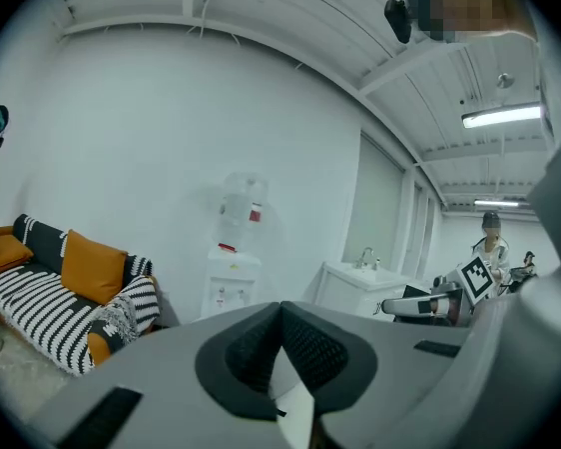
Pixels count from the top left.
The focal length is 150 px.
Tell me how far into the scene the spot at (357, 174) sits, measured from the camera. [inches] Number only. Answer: 67.6
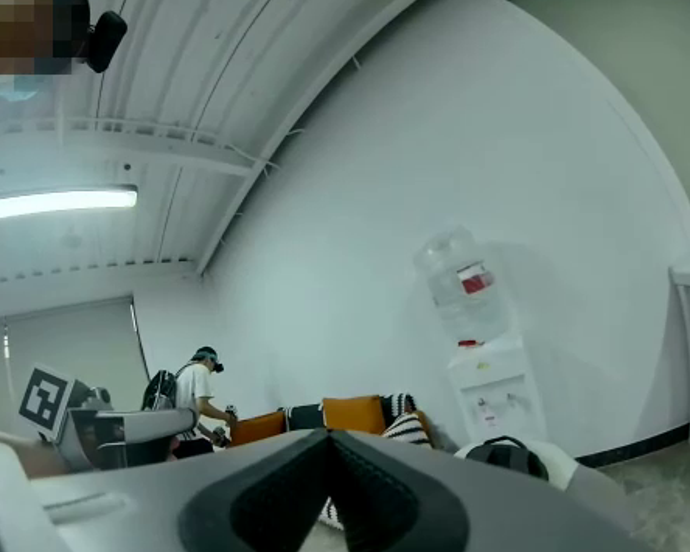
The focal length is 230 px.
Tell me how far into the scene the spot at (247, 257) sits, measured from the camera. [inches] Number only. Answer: 92.8
